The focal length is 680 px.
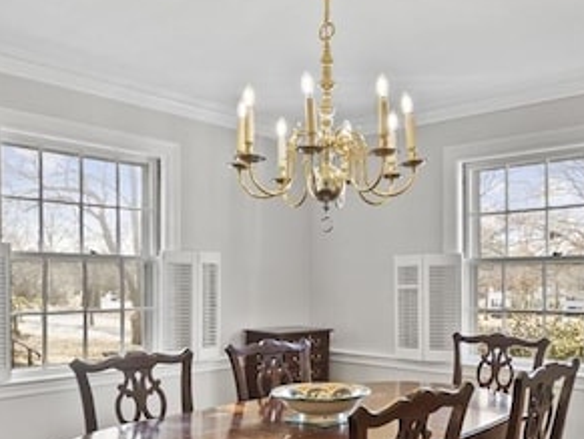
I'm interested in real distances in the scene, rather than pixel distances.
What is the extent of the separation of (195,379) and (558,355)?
237 cm

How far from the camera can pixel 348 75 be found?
13.5 feet

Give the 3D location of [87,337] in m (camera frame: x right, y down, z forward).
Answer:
(-1.24, 0.73, 4.14)

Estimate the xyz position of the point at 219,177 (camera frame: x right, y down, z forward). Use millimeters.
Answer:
(-500, -281, 4884)

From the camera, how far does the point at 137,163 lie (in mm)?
4529

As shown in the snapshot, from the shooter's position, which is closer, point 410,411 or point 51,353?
point 410,411

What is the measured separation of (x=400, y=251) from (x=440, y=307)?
532 millimetres

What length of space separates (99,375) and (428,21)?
276 cm

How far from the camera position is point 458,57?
12.4 feet

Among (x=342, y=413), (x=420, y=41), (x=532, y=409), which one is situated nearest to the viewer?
(x=532, y=409)

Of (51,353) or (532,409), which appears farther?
(51,353)

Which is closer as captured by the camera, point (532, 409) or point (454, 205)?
point (532, 409)

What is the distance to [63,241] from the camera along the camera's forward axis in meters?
4.10

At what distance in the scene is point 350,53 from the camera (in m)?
3.74

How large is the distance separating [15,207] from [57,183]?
30 cm

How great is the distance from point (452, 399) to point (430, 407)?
0.10 meters

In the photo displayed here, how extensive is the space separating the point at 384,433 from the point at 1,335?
2.34 metres

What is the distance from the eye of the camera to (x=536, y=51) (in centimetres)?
367

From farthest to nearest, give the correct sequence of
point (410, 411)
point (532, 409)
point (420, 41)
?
point (420, 41) > point (532, 409) > point (410, 411)

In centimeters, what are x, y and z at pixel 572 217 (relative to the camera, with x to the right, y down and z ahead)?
(173, -1, 407)

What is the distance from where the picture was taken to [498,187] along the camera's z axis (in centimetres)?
447

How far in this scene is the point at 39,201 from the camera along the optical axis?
403cm

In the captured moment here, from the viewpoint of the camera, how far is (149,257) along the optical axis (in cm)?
446
